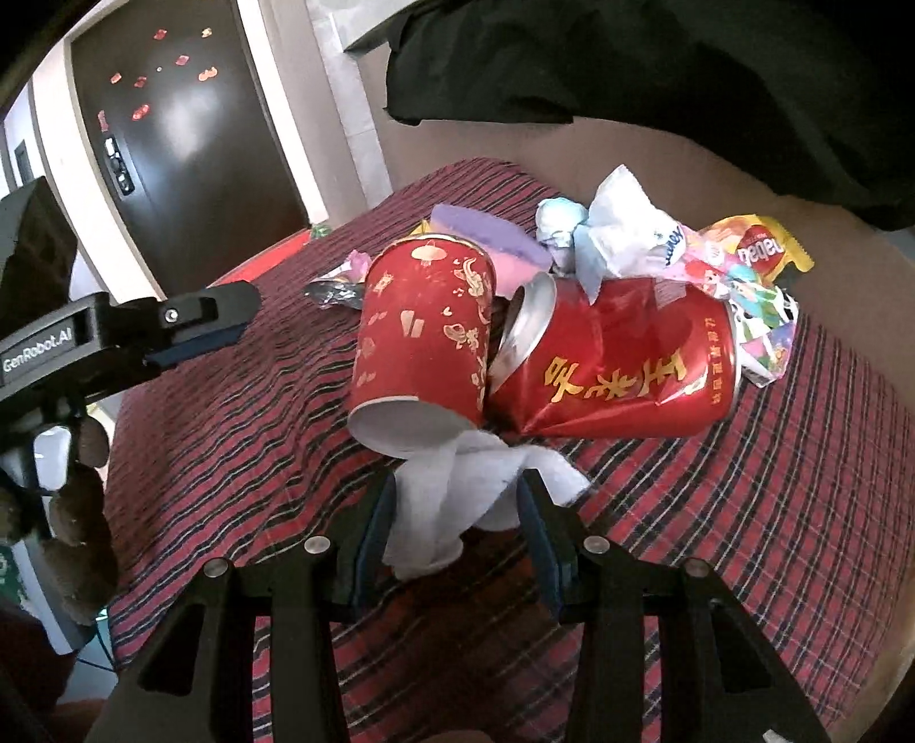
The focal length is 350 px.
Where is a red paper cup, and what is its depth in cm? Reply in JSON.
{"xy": [417, 390], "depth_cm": 10.5}
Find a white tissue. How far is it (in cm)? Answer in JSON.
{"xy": [458, 486], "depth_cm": 10.6}
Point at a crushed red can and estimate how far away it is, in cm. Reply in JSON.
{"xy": [646, 362], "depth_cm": 10.5}
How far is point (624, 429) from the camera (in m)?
0.11
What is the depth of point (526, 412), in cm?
12.1
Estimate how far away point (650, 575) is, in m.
0.07
